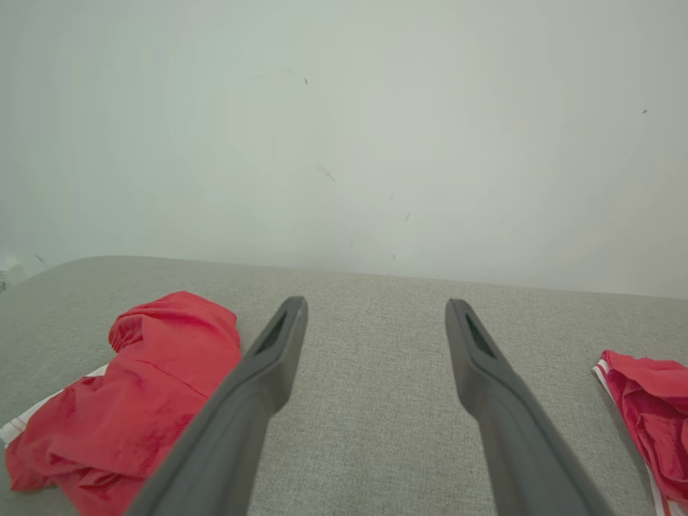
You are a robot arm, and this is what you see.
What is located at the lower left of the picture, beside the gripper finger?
A crumpled red cloth item
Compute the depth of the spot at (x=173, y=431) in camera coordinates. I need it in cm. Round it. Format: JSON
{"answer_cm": 22}
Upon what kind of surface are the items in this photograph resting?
The items are resting on a grey, fabric-like surface.
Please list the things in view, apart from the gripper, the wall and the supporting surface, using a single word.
Cloths
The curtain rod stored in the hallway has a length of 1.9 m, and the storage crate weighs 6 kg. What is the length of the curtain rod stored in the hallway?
The curtain rod stored in the hallway is 1.9 m long.
